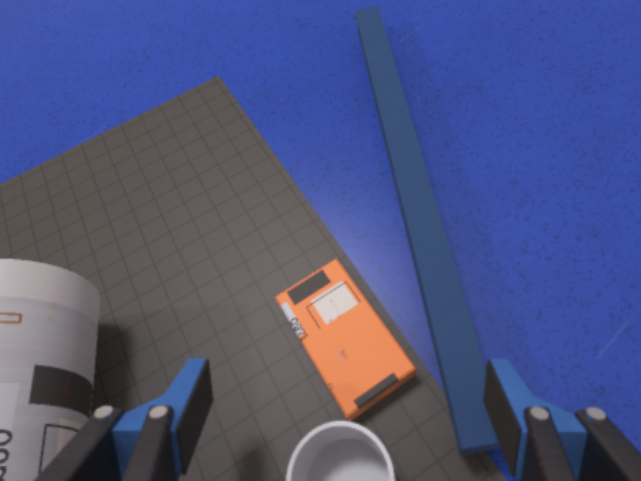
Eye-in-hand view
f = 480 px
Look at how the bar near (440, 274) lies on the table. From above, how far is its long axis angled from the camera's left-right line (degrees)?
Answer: 84
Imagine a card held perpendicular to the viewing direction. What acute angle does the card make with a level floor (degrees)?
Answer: 31
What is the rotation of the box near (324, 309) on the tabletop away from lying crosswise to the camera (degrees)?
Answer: 59
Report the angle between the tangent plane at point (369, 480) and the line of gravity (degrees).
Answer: 90
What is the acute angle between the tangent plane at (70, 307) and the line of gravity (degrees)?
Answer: 14
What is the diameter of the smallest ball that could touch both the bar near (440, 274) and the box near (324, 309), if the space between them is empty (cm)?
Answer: 1
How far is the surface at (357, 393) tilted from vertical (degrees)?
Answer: 90
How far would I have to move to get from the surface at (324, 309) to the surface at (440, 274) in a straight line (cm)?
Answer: 5
